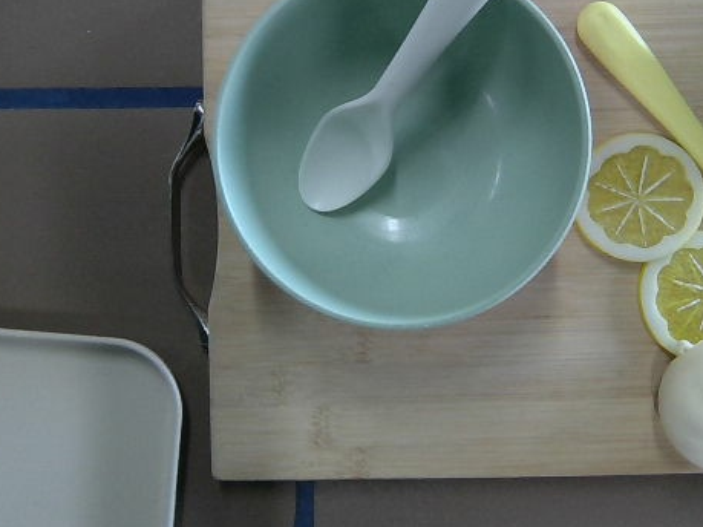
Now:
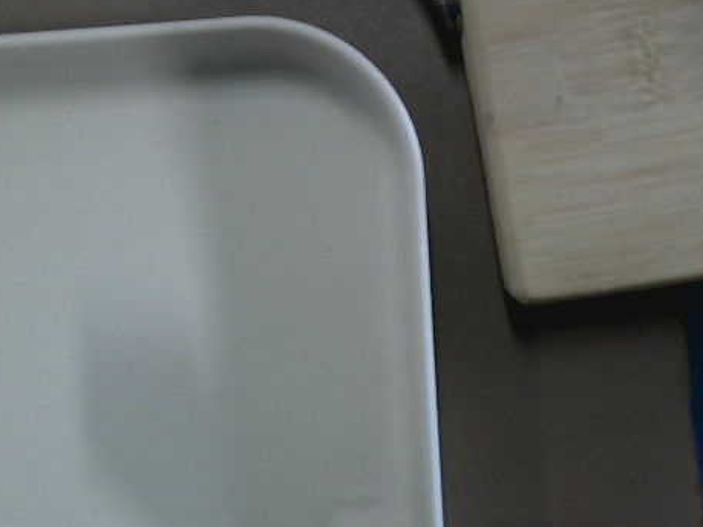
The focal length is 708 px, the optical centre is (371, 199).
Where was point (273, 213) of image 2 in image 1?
[118, 418]
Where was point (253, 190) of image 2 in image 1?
[111, 406]
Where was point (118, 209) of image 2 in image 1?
[48, 406]
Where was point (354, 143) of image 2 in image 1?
[160, 392]
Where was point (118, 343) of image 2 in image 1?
[39, 468]
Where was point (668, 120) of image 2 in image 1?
[284, 413]
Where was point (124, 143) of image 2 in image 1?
[55, 375]
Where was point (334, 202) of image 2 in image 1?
[147, 418]
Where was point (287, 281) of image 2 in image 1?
[120, 450]
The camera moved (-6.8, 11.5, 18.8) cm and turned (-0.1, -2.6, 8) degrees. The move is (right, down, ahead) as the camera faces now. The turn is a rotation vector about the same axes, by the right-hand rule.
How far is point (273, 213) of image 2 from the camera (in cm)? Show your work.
Match in image 1: (118, 418)
Lens distortion: small
Without the rotation = (118, 418) rotated by (0.1, 2.6, -8) degrees = (186, 444)
Shift in y = 444 - 213 = 231 px
Pixels from centre = 444 - 199 = 245 px
Depth = (focal length · move down - pixels from centre · move ahead) / shift = (708 · 11.5 - 245 · 18.8) / 231 = (8142 - 4606) / 231 = 3536 / 231 = 15.3 cm
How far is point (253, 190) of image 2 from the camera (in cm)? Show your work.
Match in image 1: (111, 406)
Lens distortion: small
Without the rotation = (111, 406) rotated by (0.1, 2.6, -8) degrees = (177, 433)
Shift in y = 433 - 190 = 243 px
Pixels from centre = 433 - 199 = 234 px
Depth = (focal length · move down - pixels from centre · move ahead) / shift = (708 · 11.5 - 234 · 18.8) / 243 = (8142 - 4399.2) / 243 = 3742.8 / 243 = 15.4 cm
